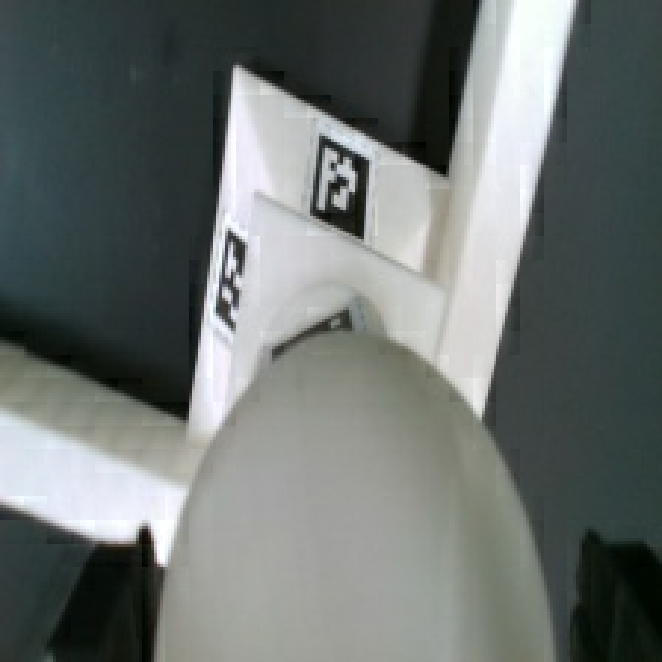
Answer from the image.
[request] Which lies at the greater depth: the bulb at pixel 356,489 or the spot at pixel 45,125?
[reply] That would be the spot at pixel 45,125.
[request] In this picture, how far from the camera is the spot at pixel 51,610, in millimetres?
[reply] 207 mm or so.
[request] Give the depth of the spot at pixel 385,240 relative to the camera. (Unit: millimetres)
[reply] Its depth is about 174 mm.
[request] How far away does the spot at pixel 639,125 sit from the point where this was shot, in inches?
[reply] 7.6 in.
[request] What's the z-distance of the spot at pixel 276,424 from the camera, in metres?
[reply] It's about 0.063 m away.
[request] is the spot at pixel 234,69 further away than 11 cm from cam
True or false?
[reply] true
